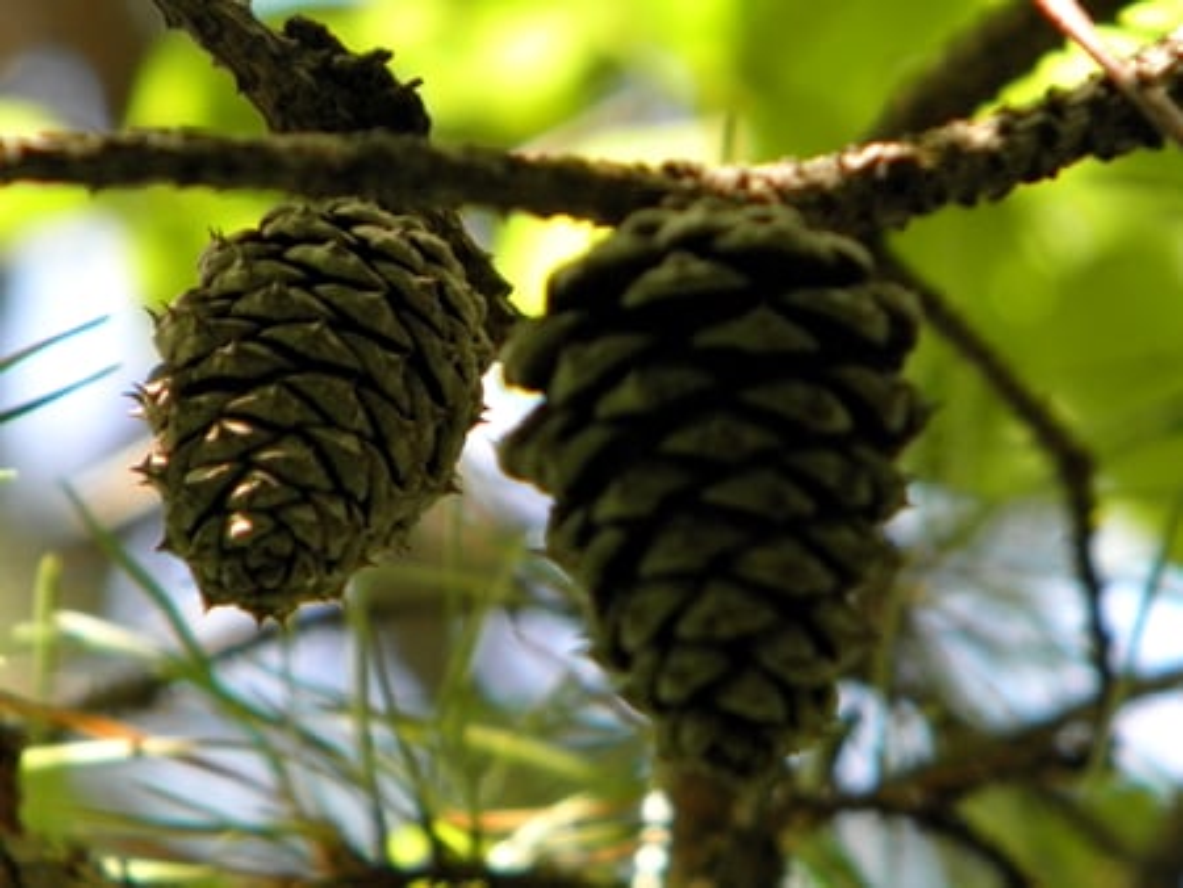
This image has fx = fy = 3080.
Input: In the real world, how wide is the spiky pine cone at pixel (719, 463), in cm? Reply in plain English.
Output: 4.7 centimeters wide.
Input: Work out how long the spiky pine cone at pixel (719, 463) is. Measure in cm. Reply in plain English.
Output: Roughly 6.6 centimeters.
